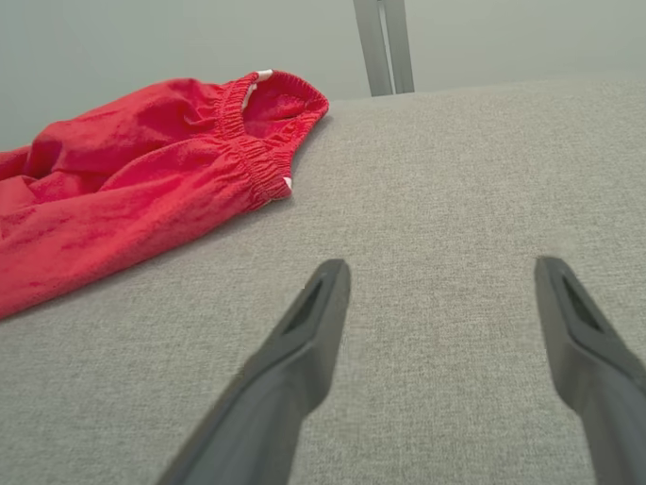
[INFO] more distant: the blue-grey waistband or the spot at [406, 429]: blue-grey waistband not visible
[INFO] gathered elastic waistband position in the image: [256, 142]
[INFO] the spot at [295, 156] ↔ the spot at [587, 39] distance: 22.5 in
